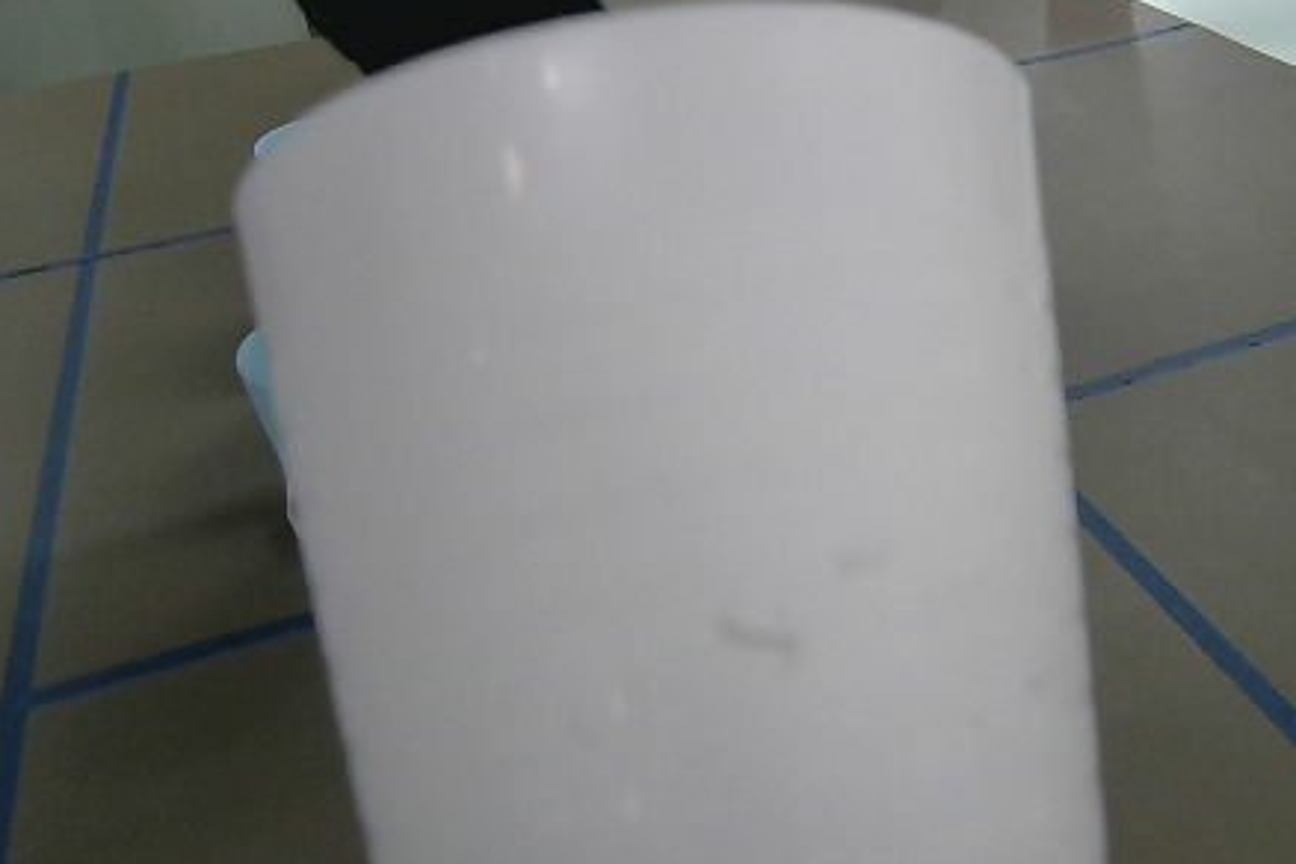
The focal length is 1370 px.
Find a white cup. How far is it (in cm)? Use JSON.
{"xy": [658, 321], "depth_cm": 12.3}
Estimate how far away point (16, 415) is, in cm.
67.3
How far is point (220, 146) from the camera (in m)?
0.989
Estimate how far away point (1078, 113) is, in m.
0.923
